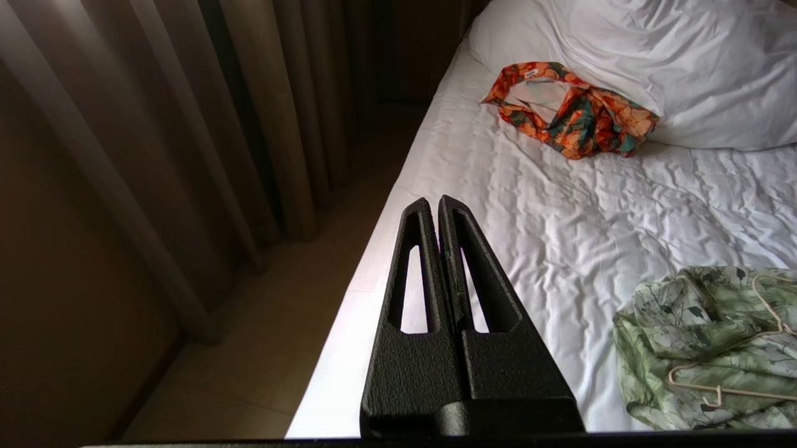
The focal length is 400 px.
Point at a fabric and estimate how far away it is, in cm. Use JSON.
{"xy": [599, 123], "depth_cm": 99.3}
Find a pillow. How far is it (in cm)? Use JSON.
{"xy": [695, 56], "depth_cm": 95.5}
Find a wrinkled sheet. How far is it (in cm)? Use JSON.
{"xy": [599, 221], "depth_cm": 86.7}
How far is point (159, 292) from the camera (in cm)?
119.4
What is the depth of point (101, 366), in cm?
104.8
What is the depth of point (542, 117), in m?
1.088
